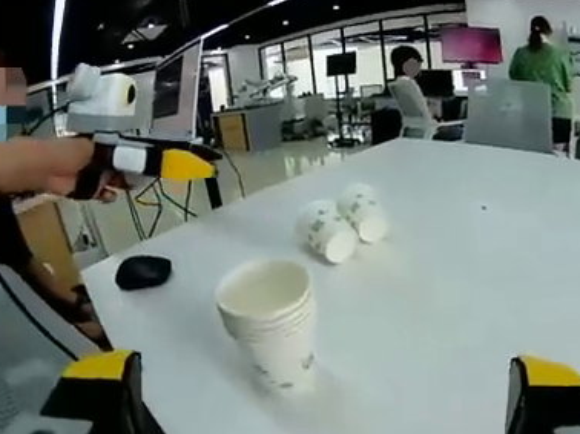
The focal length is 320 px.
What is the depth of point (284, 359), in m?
0.22
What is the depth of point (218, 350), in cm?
30.5
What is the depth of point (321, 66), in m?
5.44
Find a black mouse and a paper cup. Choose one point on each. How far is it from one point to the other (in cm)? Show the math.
Black mouse: pixel (141, 270), depth ≈ 43.2 cm
Paper cup: pixel (326, 232), depth ≈ 43.6 cm
Gap in the image plane ≈ 28.8 cm
Depth gap = 43.6 - 43.2 = 0.4 cm
Total distance = √(gap in the image plane² + depth gap²) = √(28.8² + 0.4²) = 28.8 cm
